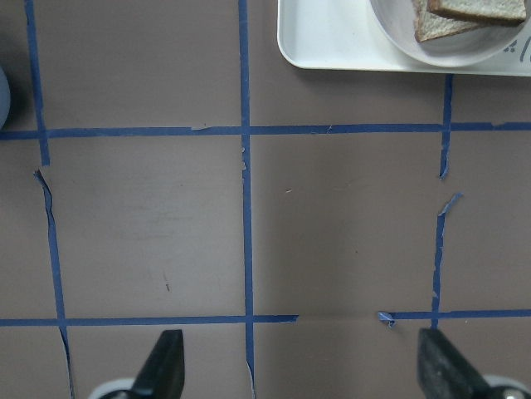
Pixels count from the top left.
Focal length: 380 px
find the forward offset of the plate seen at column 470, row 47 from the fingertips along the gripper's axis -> 30.3 centimeters in the pointing direction.
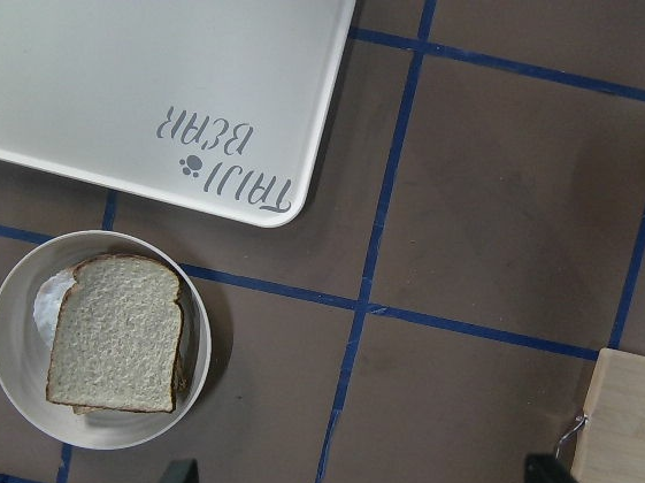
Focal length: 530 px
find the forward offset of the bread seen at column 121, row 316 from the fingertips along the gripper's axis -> 30.6 centimeters in the pointing direction.
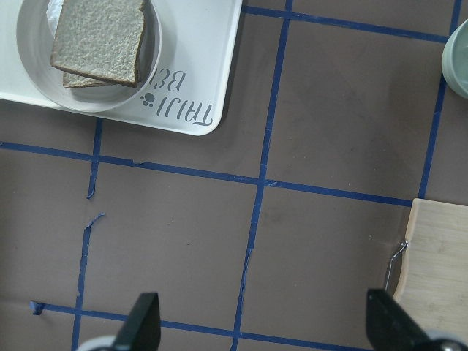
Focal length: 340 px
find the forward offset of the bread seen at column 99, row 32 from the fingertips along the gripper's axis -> 29.6 centimeters in the pointing direction.
